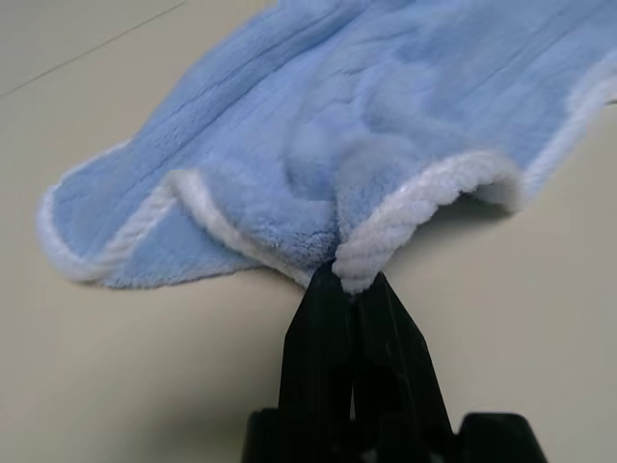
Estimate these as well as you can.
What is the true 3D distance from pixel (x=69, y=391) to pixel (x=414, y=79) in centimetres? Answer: 20.1
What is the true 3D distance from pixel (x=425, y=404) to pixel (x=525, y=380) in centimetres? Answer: 8.0
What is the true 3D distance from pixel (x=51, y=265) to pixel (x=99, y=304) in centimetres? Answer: 3.8
